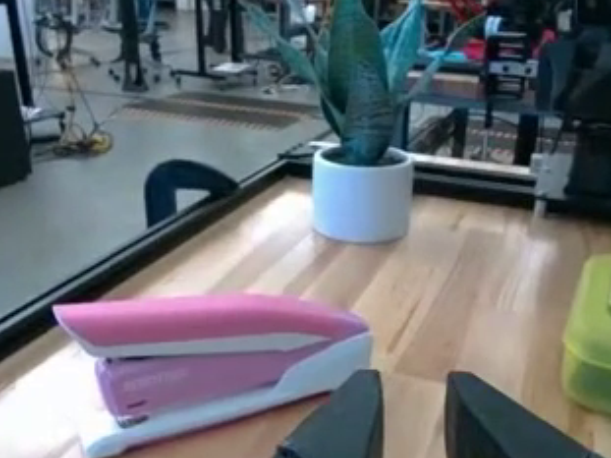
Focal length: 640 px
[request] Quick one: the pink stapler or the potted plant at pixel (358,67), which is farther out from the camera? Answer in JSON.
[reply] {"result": "potted plant"}
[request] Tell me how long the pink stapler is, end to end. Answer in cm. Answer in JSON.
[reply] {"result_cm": 15.0}
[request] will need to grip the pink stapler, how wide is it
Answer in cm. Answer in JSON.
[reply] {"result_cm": 6.8}
